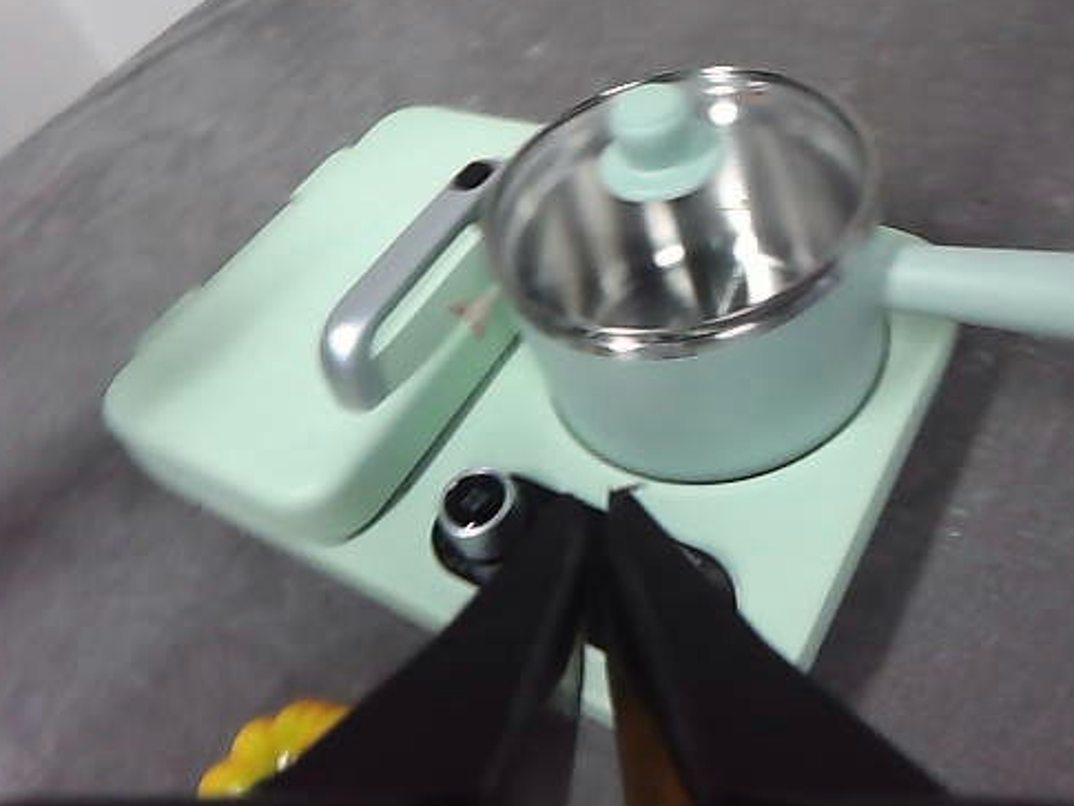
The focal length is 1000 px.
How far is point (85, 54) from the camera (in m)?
1.576
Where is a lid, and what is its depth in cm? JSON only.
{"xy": [674, 218], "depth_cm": 41.3}
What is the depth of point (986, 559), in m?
0.409
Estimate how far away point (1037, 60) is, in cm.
61.6
